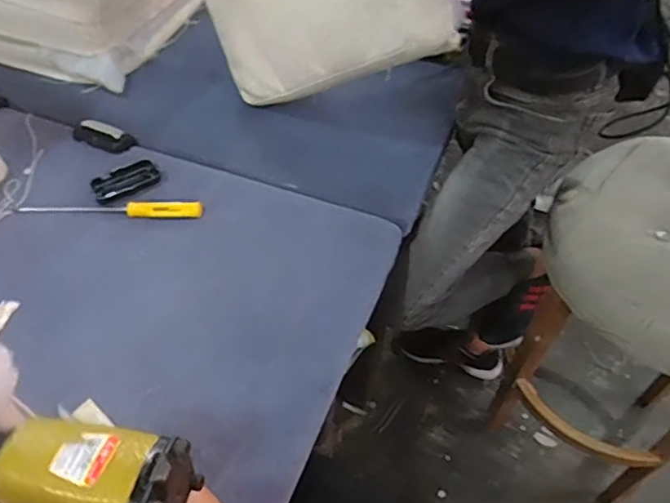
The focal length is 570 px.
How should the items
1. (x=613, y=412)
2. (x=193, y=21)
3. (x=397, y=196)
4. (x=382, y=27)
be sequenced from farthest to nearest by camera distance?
(x=613, y=412) → (x=193, y=21) → (x=397, y=196) → (x=382, y=27)

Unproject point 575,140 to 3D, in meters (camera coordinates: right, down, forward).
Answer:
(0.370, -0.172, 0.918)

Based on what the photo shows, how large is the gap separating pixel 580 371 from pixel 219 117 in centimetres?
125.5

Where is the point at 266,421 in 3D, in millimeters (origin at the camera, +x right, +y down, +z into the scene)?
(-84, 206, 684)

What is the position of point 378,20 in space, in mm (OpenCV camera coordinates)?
(55, -300, 752)

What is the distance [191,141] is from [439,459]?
3.352 ft

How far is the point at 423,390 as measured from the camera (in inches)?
63.81

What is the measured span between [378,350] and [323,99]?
85.7 centimetres

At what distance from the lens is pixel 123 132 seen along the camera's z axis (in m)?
1.017

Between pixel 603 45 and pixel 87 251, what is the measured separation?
810mm

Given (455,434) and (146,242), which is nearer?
(146,242)

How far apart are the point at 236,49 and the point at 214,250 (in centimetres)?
39.2

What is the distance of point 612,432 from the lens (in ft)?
5.338

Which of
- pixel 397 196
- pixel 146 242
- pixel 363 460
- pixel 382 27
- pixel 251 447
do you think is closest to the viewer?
pixel 251 447

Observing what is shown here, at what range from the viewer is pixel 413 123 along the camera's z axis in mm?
1033

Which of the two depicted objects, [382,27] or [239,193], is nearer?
[382,27]

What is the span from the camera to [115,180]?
942 mm

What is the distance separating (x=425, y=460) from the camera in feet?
4.902

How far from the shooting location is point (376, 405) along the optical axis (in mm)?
1579

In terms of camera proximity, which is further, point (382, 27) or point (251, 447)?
point (382, 27)

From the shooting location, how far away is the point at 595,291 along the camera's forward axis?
929mm

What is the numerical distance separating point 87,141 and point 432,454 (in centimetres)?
112.9

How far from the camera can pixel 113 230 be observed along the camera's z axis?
883 millimetres
